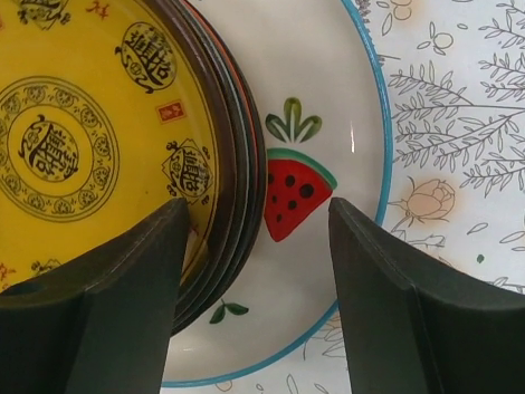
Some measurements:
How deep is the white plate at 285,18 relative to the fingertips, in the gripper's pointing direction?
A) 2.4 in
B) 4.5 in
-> A)
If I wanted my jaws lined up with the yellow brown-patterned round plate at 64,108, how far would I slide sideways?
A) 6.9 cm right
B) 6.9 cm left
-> B)
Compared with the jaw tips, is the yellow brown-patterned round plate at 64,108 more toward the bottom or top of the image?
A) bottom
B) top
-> B)
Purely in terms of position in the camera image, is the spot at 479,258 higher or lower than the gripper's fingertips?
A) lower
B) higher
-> A)
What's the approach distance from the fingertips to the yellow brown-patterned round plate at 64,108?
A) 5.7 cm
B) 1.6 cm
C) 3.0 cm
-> C)
